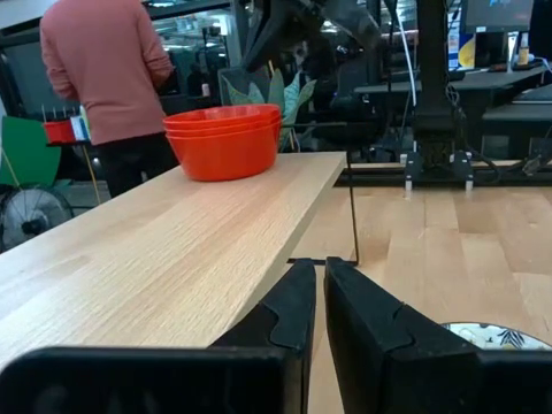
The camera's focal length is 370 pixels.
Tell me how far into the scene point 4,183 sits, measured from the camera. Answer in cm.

353.6

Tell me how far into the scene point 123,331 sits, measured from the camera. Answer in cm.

17.0

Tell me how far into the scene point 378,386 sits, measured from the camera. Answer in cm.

6.1

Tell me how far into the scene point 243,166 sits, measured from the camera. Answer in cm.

36.6

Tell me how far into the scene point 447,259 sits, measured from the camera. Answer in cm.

46.2

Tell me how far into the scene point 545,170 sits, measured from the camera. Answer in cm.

69.8

